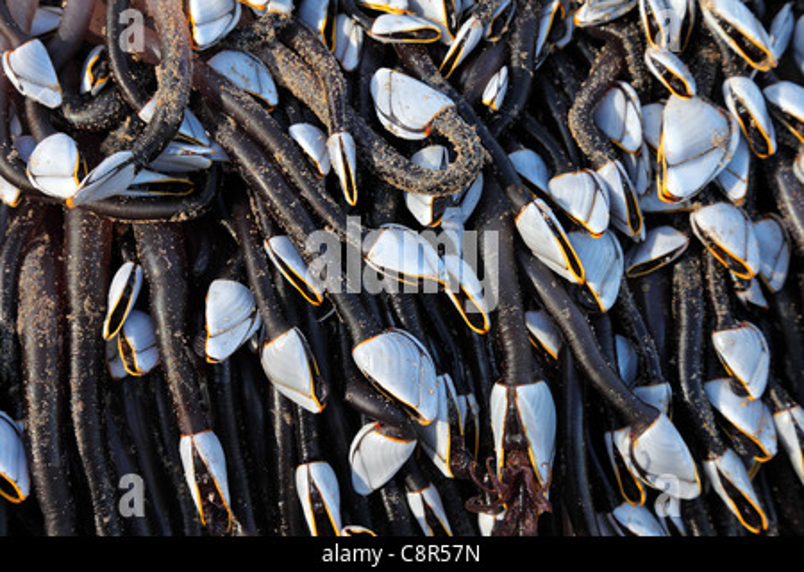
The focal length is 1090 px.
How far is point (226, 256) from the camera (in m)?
0.38
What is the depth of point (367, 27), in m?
0.37
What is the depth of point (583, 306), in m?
0.38
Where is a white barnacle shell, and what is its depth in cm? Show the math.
Pixel: (526, 422)
Edges: (513, 386), (547, 483)
Span in the image = sqrt((547 - 513)**2 + (483 - 386)**2) = 103 px
Physical span ~ 3.4 cm
Depth = focal length * physical span / span in the image = 1090 * 3.4 / 103 = 36.0 cm
